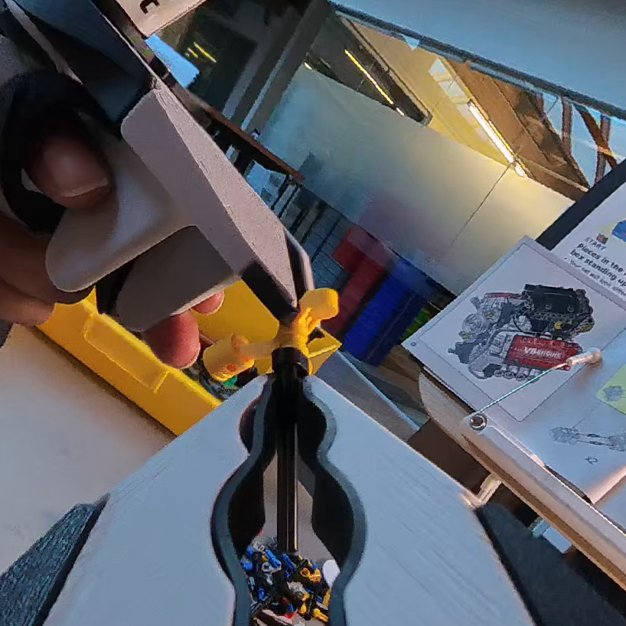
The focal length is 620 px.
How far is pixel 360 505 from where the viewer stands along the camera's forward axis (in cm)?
9.2

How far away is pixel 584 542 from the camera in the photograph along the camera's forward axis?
14.16 inches

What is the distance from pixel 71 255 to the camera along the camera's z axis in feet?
0.587

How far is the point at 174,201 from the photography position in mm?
166

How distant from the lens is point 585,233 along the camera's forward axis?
1.588 feet

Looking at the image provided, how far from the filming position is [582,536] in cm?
35.9

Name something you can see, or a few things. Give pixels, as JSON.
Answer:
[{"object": "thin black axle", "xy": [285, 471]}]

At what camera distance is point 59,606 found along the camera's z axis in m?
0.071
